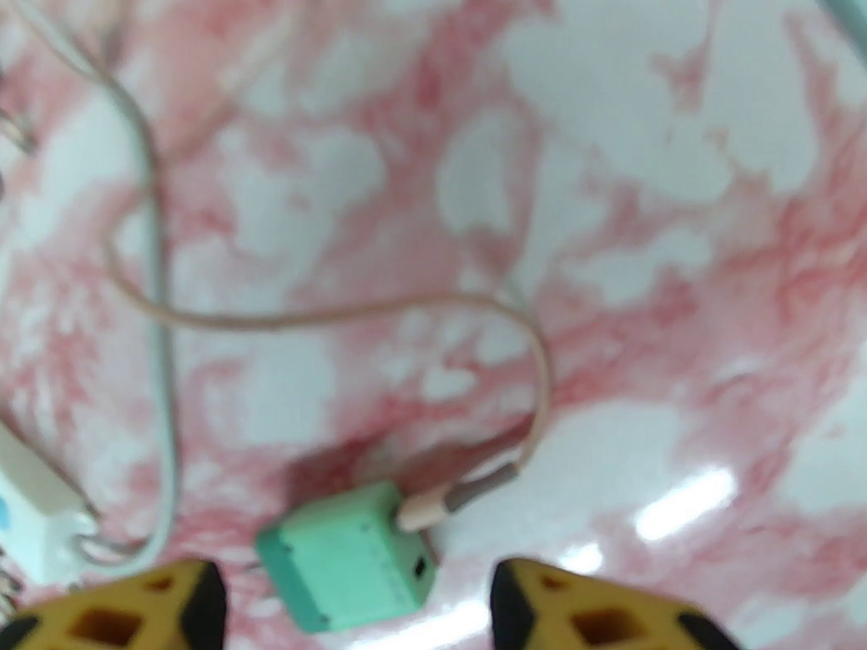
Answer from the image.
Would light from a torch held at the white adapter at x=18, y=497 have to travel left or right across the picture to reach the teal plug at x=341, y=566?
Right
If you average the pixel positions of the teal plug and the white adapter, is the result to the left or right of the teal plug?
Left
